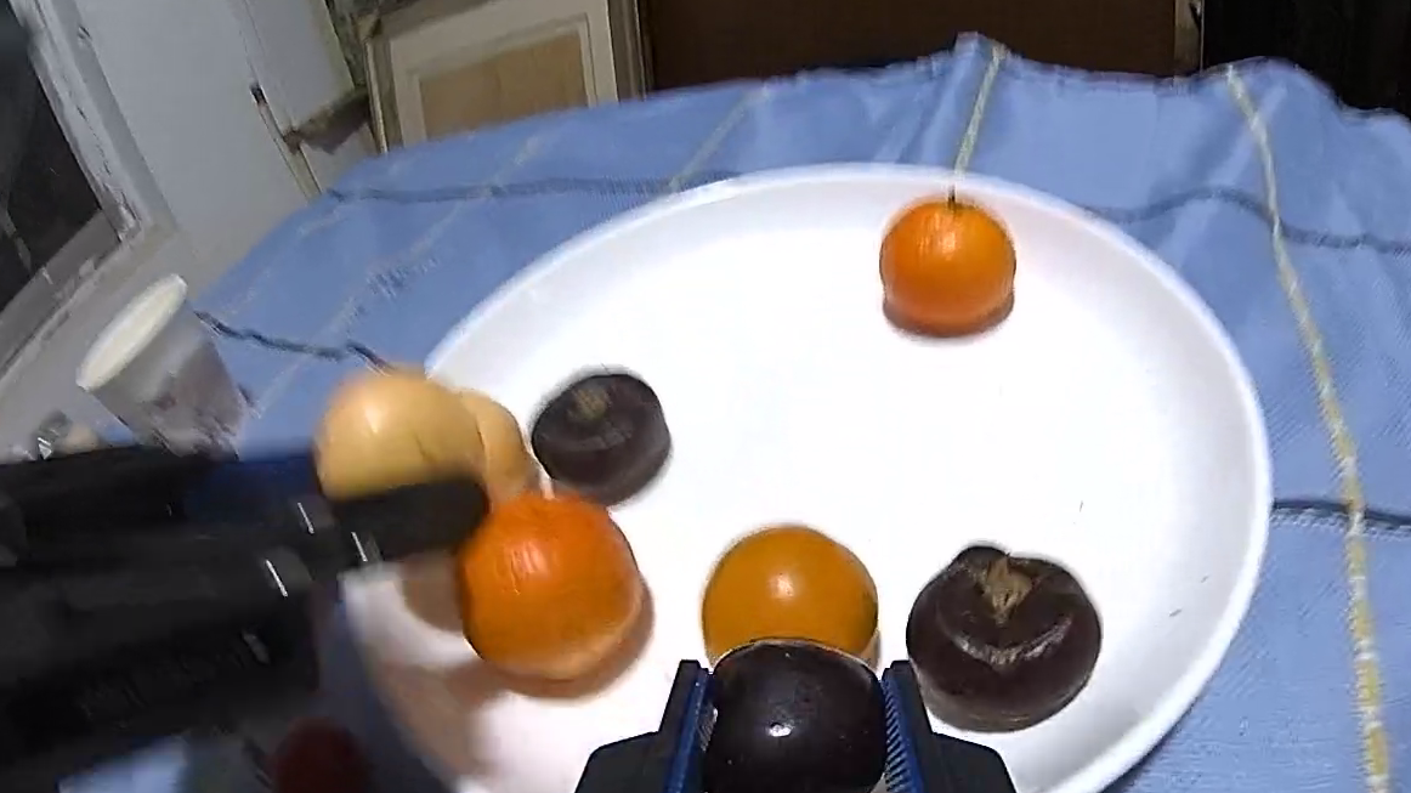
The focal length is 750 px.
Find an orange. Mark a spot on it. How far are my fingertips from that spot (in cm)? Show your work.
Where the fingertips would meet: pixel (803, 701), depth ≈ 12.9 cm
Orange: pixel (945, 250), depth ≈ 22.2 cm
Ahead = object depth - fingertip depth = 22.2 - 12.9 = 9.3 cm
Right of the fingertips ≈ 4.5 cm
Down from the fingertips ≈ -11.3 cm
Straight-line distance = √(ahead² + right² + down²) = √(9.3² + 4.5² + (-11.3)²) = 15.3 cm
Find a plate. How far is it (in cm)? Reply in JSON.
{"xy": [1093, 431], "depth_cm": 20.6}
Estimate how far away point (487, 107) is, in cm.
115.1
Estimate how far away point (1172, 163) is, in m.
0.303
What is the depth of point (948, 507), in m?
0.199
